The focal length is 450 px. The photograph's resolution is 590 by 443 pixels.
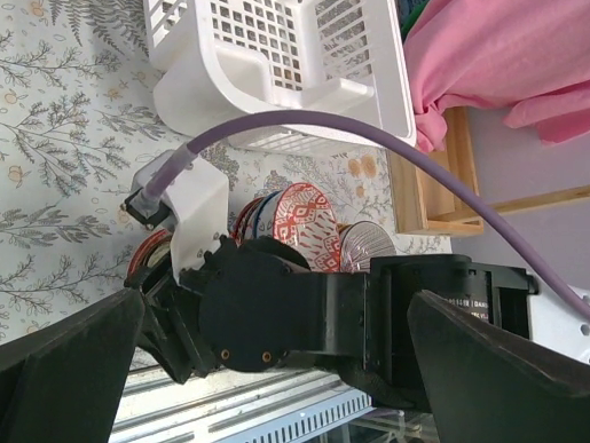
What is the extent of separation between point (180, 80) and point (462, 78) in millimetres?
555

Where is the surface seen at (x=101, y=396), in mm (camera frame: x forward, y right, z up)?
(114, -51, -46)

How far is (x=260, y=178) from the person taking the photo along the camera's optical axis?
572 millimetres

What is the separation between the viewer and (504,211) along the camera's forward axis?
2.408 ft

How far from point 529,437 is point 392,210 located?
2.320 feet

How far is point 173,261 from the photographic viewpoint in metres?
0.26

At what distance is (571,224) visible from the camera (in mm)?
815

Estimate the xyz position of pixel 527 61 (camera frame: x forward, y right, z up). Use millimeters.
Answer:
(738, 377, 260)

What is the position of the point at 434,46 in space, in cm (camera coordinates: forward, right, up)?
(71.0, 21.8, 27.4)

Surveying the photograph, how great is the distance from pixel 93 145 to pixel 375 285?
34.2 centimetres

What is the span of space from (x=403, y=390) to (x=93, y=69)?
1.383ft

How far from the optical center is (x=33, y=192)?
382 millimetres

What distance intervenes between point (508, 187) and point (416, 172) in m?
0.27

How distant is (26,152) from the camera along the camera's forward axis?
38.5 centimetres

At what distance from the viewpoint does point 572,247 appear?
32.06 inches

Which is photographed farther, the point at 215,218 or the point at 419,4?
the point at 419,4

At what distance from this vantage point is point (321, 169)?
65.9cm

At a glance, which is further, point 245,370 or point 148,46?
point 148,46

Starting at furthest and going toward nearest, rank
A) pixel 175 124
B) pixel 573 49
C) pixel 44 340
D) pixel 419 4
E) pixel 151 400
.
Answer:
pixel 419 4 → pixel 573 49 → pixel 175 124 → pixel 151 400 → pixel 44 340

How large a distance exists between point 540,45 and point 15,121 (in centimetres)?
73.1

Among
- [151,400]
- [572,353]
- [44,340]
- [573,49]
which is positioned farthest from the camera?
[573,49]

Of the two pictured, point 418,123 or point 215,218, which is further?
point 418,123

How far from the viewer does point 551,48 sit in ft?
2.34
